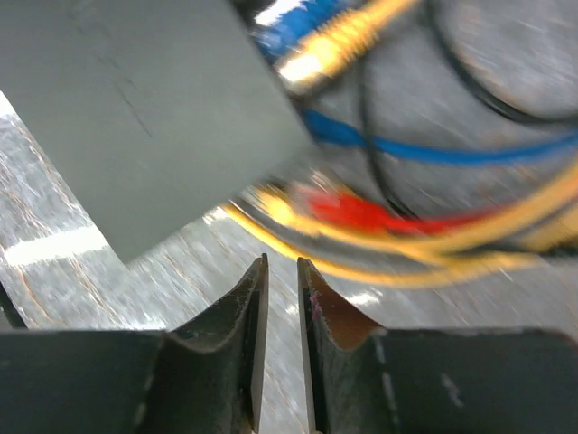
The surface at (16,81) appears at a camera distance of 6 inches.
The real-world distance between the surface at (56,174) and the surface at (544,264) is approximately 10 inches.
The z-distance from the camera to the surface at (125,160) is 6 inches.
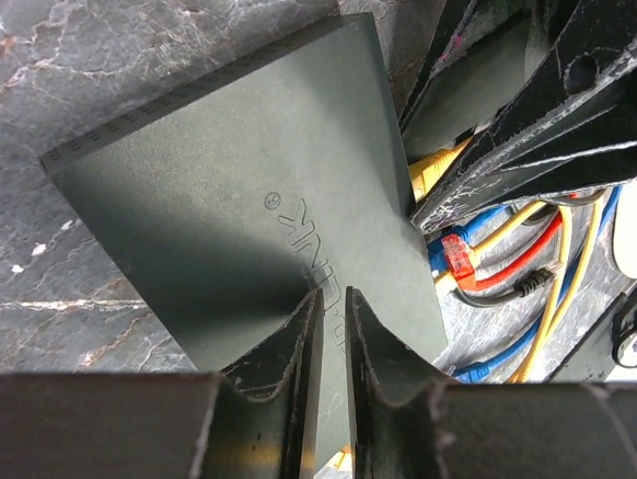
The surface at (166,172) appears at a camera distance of 4 inches.
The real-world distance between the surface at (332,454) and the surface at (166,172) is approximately 6 inches.
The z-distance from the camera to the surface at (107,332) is 6 inches.
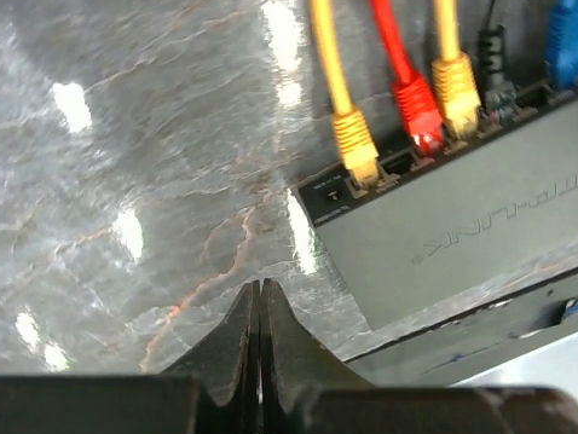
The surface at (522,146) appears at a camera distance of 8 inches.
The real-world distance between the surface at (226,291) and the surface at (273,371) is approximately 7 inches.
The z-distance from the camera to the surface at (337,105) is 7 inches.
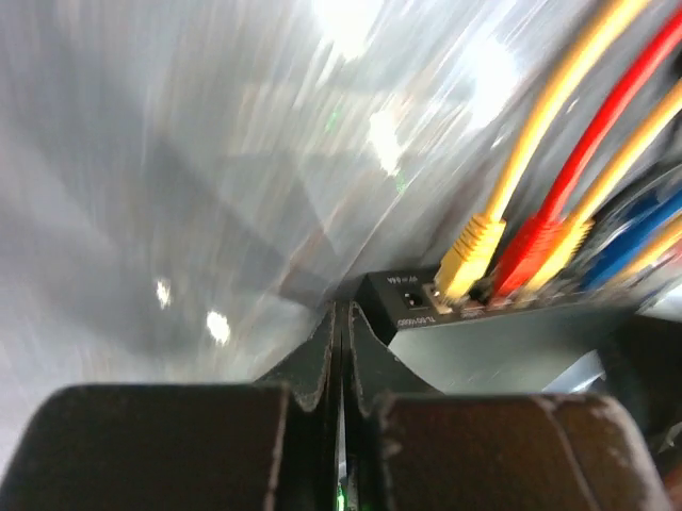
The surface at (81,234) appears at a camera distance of 3 inches.
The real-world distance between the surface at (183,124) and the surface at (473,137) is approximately 3 inches.
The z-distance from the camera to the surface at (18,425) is 5 inches.
